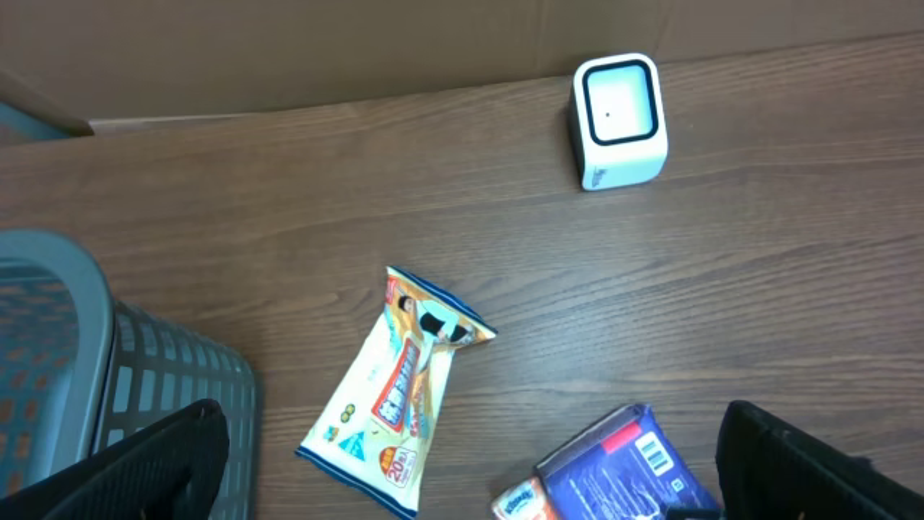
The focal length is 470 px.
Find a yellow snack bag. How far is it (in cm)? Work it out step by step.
Pixel: (367, 441)
Edges: (354, 485), (450, 294)
Apparent size = sqrt((450 - 354)^2 + (485 - 294)^2) = 214 px
Physical size ≈ 21.0 cm
Distance from the camera = focal length * physical size / apparent size = 470 * 21.0 / 214 = 46.1 cm
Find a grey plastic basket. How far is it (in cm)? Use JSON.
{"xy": [104, 367], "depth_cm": 24.8}
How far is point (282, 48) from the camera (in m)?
0.55
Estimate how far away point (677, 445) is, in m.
0.47
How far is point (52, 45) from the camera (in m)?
0.54
